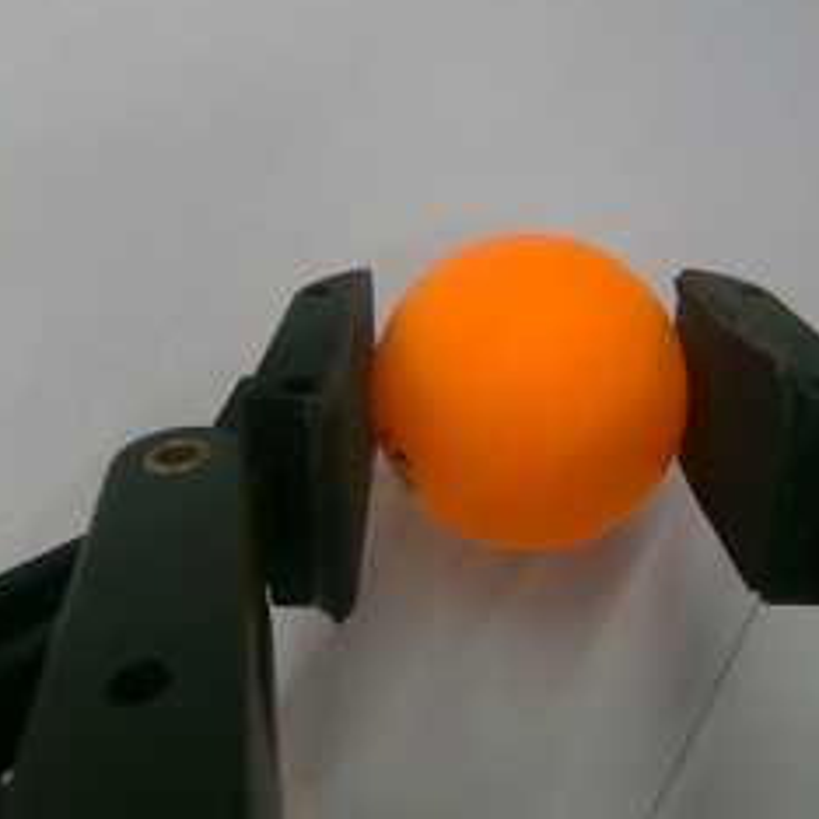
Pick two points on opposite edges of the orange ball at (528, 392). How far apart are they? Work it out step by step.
Physical size ≈ 3.5 cm
Edges: (434, 519), (623, 267)
Size in pixels = √((623 − 434)² + (519 − 267)²) = 315 px
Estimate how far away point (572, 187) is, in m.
0.14
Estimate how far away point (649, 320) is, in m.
0.08
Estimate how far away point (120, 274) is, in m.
0.13
